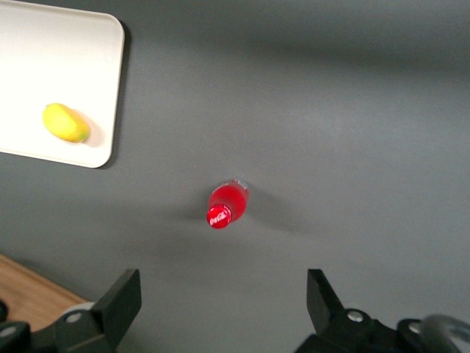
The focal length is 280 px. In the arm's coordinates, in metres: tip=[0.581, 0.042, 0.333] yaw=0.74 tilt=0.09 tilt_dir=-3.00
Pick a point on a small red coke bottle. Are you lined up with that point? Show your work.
Small red coke bottle: at (229, 198)
Going straight down, the gripper lands at: (244, 201)
Gap right in the image: about -0.017 m
Gap up in the image: about 0.011 m
Image right, in the arm's axes = (cos(yaw), sin(yaw)) = (cos(0.74), sin(0.74)) = (0.738, 0.674)
Image up, in the arm's axes = (-sin(yaw), cos(yaw)) = (-0.674, 0.738)
Move = gap right * image right + gap up * image up = -0.017 * (0.738, 0.674) + 0.011 * (-0.674, 0.738) = (-0.020, -0.003) m
Target = tip + move = (0.581, 0.042) + (-0.020, -0.003) = (0.561, 0.039) m
Length of the move = sqrt((-0.020)^2 + (-0.003)^2) = 0.02022 m
Lined up (within 0.02 m)? 0.02022 >= 0.02, so no
